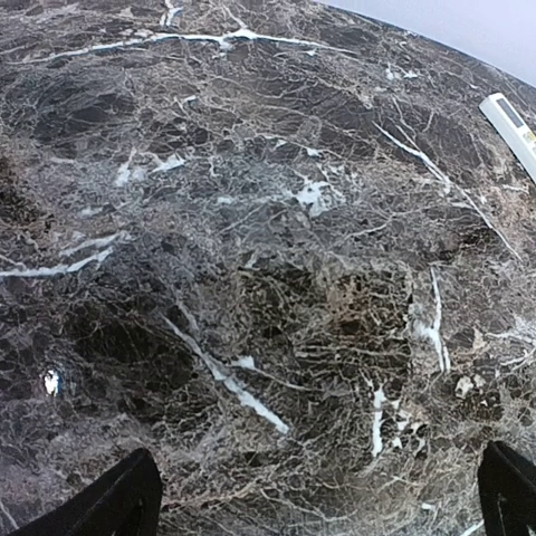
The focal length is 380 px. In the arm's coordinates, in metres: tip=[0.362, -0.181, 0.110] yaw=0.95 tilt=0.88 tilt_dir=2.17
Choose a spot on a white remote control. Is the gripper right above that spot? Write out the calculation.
White remote control: pixel (498, 111)
Spot straight below the gripper: (246, 447)
Error right in the picture ≈ 0.234 m
Error up in the picture ≈ 0.295 m
Picture right, in the arm's axes = (cos(yaw), sin(yaw)) = (cos(0.95), sin(0.95)) = (0.582, 0.813)
Picture up, in the arm's axes = (-sin(yaw), cos(yaw)) = (-0.813, 0.582)
Move = error right * picture right + error up * picture up = 0.234 * (0.582, 0.813) + 0.295 * (-0.813, 0.582) = (-0.104, 0.362) m
New position = tip + move = (0.362, -0.181) + (-0.104, 0.362) = (0.258, 0.181) m
Distance to move = sqrt((-0.104)^2 + 0.362^2) = 0.377 m
Lined up (within 0.02 m)? 0.377 >= 0.02, so no
